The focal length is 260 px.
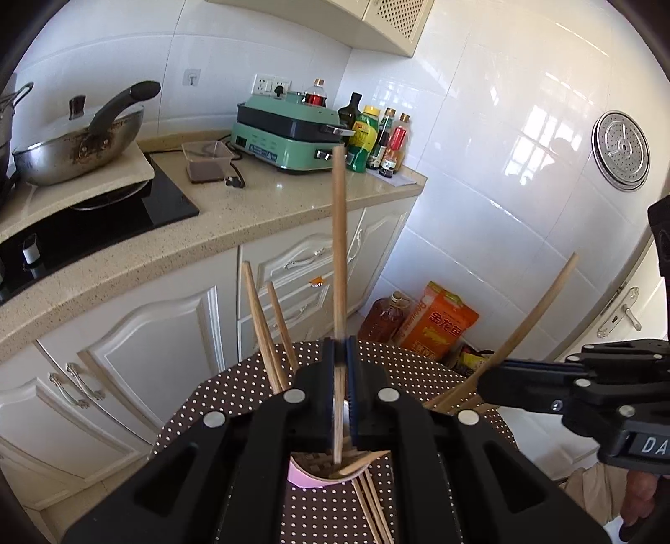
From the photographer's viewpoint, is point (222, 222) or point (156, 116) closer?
point (222, 222)

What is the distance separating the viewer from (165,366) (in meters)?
0.442

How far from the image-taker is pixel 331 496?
8.56 inches

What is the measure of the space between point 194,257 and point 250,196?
0.198 m

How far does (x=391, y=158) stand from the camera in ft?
2.831

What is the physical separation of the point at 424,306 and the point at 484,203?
1.687 feet

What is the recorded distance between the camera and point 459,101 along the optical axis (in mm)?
730

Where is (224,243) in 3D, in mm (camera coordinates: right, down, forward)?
(-186, -59, 391)

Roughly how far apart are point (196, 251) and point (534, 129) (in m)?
1.078

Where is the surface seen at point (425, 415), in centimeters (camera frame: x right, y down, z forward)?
(2.6, 4.1, 6.7)

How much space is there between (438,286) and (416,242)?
224mm

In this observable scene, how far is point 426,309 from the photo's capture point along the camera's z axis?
3.581 ft

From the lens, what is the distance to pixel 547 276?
30.36 inches

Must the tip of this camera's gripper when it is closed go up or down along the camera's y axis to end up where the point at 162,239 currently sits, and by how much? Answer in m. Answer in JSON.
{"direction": "up", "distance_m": 0.096}

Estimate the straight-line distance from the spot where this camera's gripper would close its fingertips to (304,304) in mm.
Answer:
679

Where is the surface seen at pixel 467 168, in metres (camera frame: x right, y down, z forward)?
(0.497, -0.428, 0.835)

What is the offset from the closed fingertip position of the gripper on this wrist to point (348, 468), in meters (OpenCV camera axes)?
(0.009, 0.112, 0.031)

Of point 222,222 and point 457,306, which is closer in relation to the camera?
point 222,222

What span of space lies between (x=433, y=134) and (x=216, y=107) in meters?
0.821

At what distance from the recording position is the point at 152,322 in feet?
1.175

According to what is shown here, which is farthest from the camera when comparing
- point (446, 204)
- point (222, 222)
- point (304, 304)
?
point (446, 204)

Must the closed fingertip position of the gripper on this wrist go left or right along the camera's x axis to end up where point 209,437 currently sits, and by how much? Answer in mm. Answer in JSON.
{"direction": "left", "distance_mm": 35}

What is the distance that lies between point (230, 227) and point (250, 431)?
1.281 ft

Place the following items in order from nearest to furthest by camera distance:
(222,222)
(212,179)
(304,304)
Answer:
1. (222,222)
2. (212,179)
3. (304,304)

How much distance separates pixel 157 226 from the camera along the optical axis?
338 mm

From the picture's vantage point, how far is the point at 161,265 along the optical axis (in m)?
0.307

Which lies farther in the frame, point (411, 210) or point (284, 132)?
point (411, 210)
